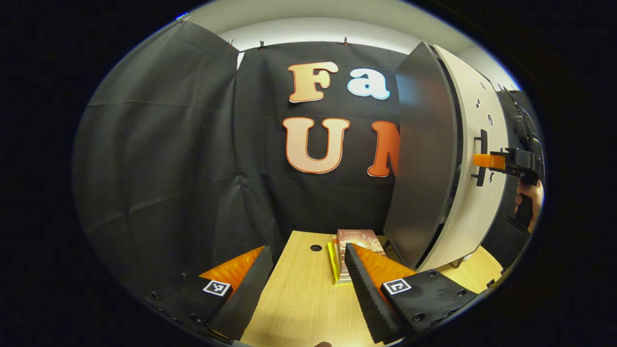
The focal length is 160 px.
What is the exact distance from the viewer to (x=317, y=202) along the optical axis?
2.789 ft

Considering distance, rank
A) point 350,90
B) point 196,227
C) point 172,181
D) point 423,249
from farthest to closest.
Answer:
point 350,90, point 196,227, point 172,181, point 423,249

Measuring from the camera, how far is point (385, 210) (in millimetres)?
789

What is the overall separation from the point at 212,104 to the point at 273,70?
43.8 cm

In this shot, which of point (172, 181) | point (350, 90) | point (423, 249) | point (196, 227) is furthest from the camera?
point (350, 90)

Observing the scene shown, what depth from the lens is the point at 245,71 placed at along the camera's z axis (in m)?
0.743

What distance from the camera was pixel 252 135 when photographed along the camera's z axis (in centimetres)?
81.7

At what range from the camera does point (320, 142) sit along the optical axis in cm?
80.1

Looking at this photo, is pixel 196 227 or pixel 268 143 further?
pixel 268 143

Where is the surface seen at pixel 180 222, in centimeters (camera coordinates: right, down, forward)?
(-54.1, 23.1, 47.5)

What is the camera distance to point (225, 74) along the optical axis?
647 mm

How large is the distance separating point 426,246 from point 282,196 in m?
0.763

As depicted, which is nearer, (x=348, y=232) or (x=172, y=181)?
(x=172, y=181)

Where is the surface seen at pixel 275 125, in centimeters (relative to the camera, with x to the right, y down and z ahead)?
(-18.1, -30.1, 82.6)

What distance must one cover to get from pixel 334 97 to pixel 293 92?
227mm

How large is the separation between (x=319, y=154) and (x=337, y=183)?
0.193 meters

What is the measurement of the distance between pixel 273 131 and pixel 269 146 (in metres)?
0.101

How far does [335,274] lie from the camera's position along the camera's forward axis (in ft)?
1.539

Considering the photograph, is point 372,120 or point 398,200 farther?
point 372,120

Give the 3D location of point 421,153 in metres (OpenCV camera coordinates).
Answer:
(0.364, -0.074, 0.412)

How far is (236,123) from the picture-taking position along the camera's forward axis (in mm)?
778

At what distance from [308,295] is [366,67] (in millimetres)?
1293

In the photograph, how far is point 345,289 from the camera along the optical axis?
0.419 m
